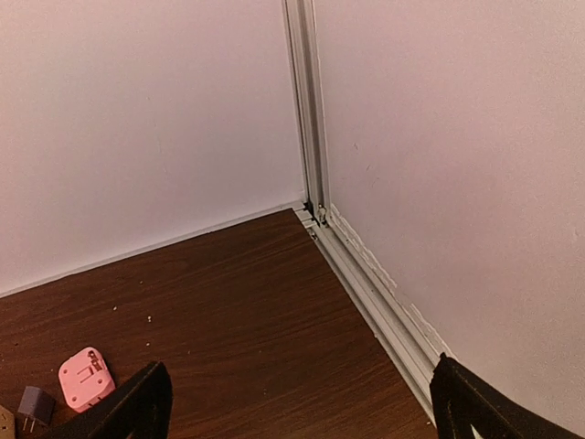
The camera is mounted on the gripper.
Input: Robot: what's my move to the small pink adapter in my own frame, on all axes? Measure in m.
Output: left 0.210, down 0.152 and forward 0.081
